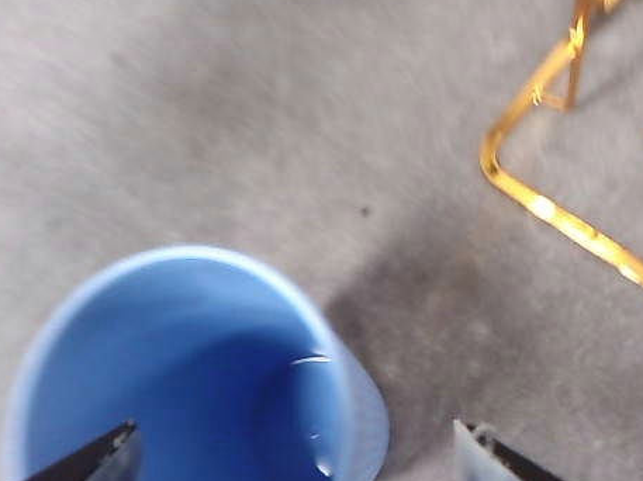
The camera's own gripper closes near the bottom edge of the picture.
end effector approach distance the blue cup at (x=196, y=343): 72 mm
lateral correction for the blue cup at (x=196, y=343): Left: 35 mm
